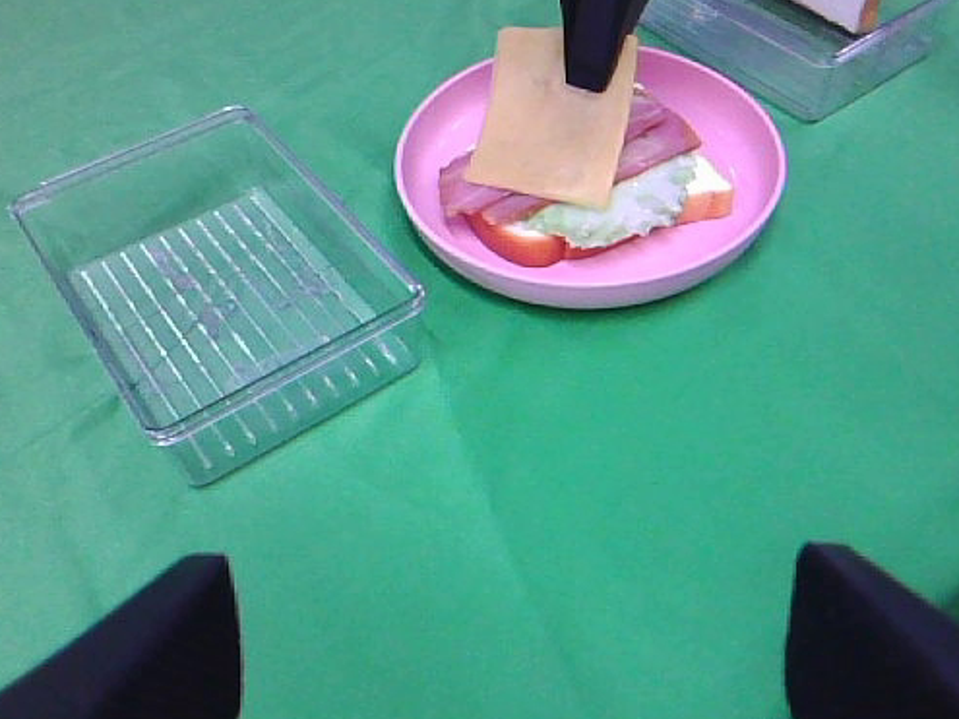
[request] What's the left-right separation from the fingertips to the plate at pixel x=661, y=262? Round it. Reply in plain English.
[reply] In the left-right direction, the plate is displaced from the claw by 9 cm right.
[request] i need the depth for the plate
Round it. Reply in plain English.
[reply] The distance from the camera to the plate is 50 cm.
